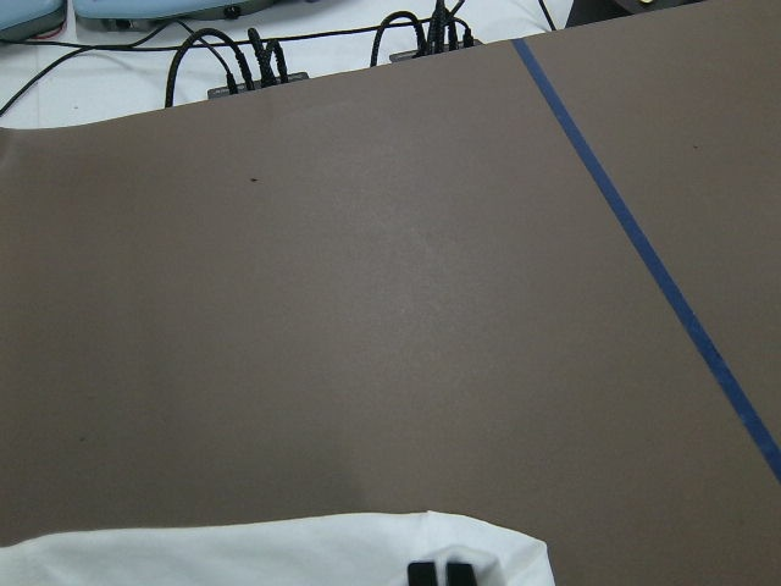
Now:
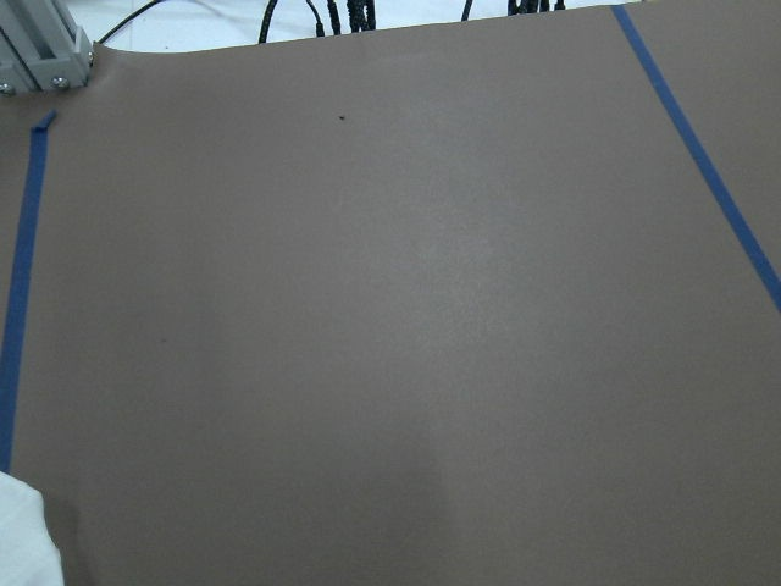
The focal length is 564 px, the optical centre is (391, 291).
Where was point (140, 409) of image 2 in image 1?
[64, 516]
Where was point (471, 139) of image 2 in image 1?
[385, 190]
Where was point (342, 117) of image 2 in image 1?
[254, 179]
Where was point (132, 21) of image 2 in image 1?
[37, 82]
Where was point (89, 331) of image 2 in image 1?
[4, 437]
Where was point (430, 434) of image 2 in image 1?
[364, 504]
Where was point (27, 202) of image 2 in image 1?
out of view
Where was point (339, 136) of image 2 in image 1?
[253, 199]
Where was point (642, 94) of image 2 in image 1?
[548, 128]
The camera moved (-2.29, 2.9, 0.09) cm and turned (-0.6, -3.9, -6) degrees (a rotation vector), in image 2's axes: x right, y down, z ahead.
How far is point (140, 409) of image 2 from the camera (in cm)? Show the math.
Match in image 1: (64, 516)
Lens distortion: small
With the camera's turn undone = (64, 516) rotated by (0.6, 3.9, 6) degrees = (94, 469)
Parallax in y = 469 - 409 = 60 px
Pixels from centre = 469 - 291 = 178 px
Depth = (focal length * move down - pixels from centre * move ahead) / parallax = (564 * 2.9 - 178 * 0.09) / 60 = (1635.6 - 16.02) / 60 = 1619.58 / 60 = 27.0 cm
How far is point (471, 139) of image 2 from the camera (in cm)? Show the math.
Match in image 1: (385, 190)
Lens distortion: small
With the camera's turn undone = (385, 190) rotated by (0.6, 3.9, 6) degrees = (434, 186)
Parallax in y = 186 - 139 = 47 px
Pixels from centre = 186 - 291 = -105 px
Depth = (focal length * move down - pixels from centre * move ahead) / parallax = (564 * 2.9 - (-105) * 0.09) / 47 = (1635.6 - (-9.45)) / 47 = 1645.05 / 47 = 35.0 cm
